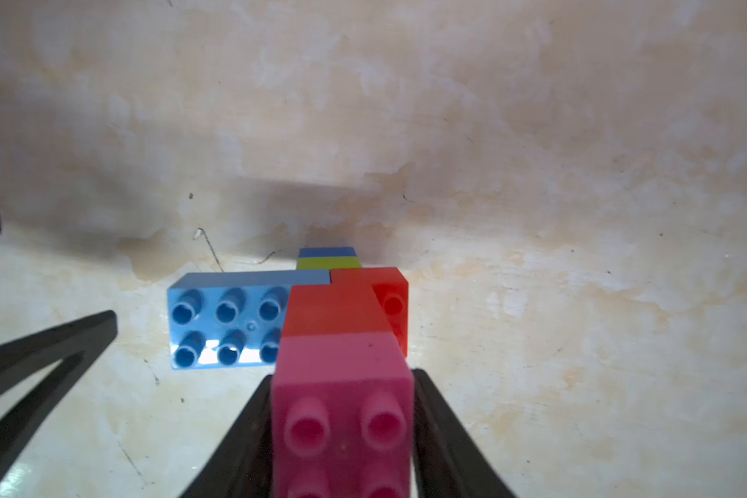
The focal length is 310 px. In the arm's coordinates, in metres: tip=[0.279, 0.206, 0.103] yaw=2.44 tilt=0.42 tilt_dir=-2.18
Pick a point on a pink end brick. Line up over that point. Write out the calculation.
Pink end brick: pixel (340, 429)
Where the gripper would land: (346, 391)
Error right in the picture ≈ 0.000 m
Error up in the picture ≈ 0.004 m
Picture right, in the arm's axes = (cos(yaw), sin(yaw)) = (cos(2.44), sin(2.44)) = (-0.764, 0.645)
Picture up, in the arm's axes = (-sin(yaw), cos(yaw)) = (-0.645, -0.764)
Move = error right × picture right + error up × picture up = 0.000 × (-0.764, 0.645) + 0.004 × (-0.645, -0.764) = (-0.003, -0.003) m
Target = tip + move = (0.279, 0.206) + (-0.003, -0.003) = (0.276, 0.203) m
Length of the move = √((-0.003)² + (-0.003)²) = 0.004 m
Lined up already (within 0.02 m)? 0.004 < 0.02, so yes
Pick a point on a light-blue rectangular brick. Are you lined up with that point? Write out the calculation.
Light-blue rectangular brick: pixel (227, 327)
Where the gripper would land: (346, 391)
Error right in the picture ≈ -0.050 m
Error up in the picture ≈ 0.005 m
Picture right, in the arm's axes = (cos(yaw), sin(yaw)) = (cos(2.44), sin(2.44)) = (-0.764, 0.645)
Picture up, in the arm's axes = (-sin(yaw), cos(yaw)) = (-0.645, -0.764)
Move = error right × picture right + error up × picture up = -0.050 × (-0.764, 0.645) + 0.005 × (-0.645, -0.764) = (0.035, -0.036) m
Target = tip + move = (0.279, 0.206) + (0.035, -0.036) = (0.314, 0.170) m
Length of the move = √(0.035² + (-0.036)²) = 0.050 m
Lined up (within 0.02 m)? 0.050 ≥ 0.02, so no
